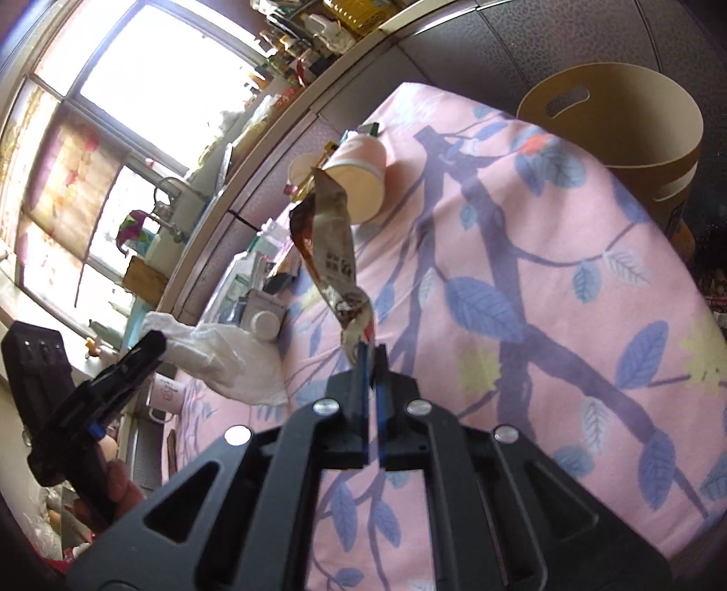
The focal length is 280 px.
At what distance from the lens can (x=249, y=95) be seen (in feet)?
3.42

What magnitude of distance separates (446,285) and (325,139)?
2.488 ft

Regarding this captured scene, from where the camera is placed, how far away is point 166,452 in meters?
0.50

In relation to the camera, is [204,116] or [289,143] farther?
[204,116]

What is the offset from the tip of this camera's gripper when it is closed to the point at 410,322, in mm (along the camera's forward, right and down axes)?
(44, 26, -15)

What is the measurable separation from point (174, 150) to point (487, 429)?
163.3 centimetres

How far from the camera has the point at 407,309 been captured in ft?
0.59

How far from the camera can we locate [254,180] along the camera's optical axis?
0.73 meters

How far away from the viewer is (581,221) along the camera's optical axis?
0.11 metres

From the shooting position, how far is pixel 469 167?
0.19m

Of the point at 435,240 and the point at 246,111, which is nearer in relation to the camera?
the point at 435,240

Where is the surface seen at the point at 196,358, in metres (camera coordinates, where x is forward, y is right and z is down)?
(0.178, -0.128, 0.054)

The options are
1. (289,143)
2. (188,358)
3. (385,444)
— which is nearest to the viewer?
(385,444)

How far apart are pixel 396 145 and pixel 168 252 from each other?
4.472 ft

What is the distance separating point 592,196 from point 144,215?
138.5 cm

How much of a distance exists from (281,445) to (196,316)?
38.37 inches

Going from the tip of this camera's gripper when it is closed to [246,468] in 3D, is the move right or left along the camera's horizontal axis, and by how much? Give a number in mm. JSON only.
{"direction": "left", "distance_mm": 33}

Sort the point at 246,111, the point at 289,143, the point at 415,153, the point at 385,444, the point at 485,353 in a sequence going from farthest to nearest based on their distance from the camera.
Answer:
the point at 246,111 → the point at 289,143 → the point at 415,153 → the point at 485,353 → the point at 385,444

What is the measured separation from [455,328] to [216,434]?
1.189 feet

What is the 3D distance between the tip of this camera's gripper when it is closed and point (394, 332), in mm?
53

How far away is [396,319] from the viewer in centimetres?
18.2

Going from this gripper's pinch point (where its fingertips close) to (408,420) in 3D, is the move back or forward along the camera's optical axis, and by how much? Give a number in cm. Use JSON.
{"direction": "back", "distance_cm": 5.4}

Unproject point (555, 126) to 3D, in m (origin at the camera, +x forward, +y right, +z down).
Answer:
(0.242, 0.228, -0.195)

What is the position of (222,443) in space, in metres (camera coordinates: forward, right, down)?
(0.060, -0.039, 0.043)

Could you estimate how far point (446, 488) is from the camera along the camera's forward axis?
4.7cm

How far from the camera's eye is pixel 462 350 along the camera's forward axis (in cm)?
13.9

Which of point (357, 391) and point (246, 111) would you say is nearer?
point (357, 391)
